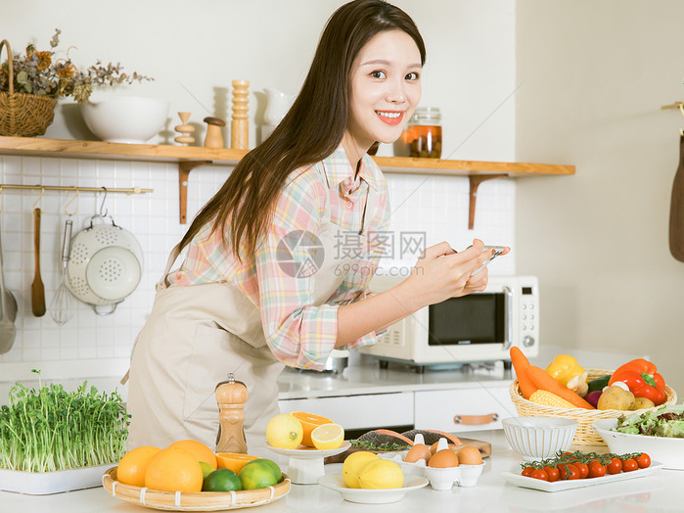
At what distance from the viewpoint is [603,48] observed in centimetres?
291

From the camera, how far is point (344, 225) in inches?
58.7

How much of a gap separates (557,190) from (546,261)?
275mm

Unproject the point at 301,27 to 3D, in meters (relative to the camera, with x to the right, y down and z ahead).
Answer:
(-0.14, -0.80, 2.95)

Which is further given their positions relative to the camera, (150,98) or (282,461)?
(150,98)

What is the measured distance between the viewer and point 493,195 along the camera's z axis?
3329mm

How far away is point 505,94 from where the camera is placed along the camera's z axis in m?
3.32

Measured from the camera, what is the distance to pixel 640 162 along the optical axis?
2.75 meters

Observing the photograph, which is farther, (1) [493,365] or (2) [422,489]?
(1) [493,365]

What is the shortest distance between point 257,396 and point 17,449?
551mm

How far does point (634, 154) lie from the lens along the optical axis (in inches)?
109

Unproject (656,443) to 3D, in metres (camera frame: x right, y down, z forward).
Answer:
(0.49, 0.29, 1.30)

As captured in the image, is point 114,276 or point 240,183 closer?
point 240,183

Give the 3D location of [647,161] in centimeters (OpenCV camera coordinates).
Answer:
(99, -31, 272)

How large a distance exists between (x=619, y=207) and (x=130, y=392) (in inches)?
73.1

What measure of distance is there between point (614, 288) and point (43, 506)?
88.3 inches

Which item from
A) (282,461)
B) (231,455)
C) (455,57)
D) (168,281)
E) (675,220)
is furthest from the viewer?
(455,57)

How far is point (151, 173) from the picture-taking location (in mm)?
2794

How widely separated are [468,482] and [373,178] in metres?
0.61

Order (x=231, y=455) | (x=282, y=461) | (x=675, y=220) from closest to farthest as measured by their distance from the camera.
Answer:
(x=231, y=455) → (x=282, y=461) → (x=675, y=220)

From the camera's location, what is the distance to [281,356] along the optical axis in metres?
1.28

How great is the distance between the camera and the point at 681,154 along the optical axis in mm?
2514

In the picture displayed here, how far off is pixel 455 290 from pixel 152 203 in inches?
67.6
